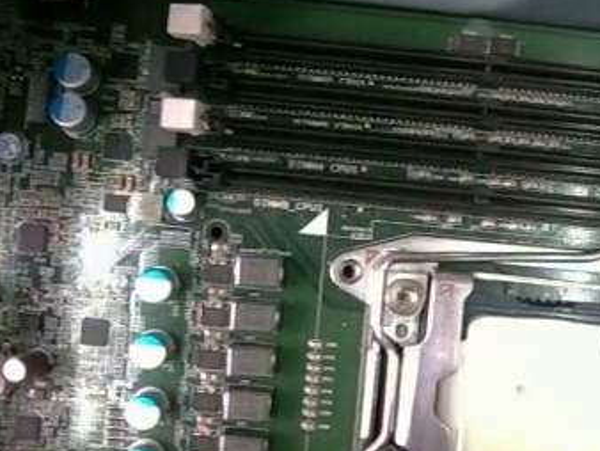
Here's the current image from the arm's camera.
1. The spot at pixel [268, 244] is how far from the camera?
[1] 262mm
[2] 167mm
[2] 167mm
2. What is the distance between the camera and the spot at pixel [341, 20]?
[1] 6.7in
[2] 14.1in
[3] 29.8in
[1] 6.7in
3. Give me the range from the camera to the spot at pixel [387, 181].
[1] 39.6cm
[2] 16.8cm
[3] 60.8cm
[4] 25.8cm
[2] 16.8cm
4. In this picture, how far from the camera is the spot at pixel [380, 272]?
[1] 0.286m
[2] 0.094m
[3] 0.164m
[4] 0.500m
[3] 0.164m
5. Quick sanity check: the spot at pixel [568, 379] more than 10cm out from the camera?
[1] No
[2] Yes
[2] Yes
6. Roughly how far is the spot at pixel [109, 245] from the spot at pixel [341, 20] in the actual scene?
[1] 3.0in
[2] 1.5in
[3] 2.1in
[1] 3.0in
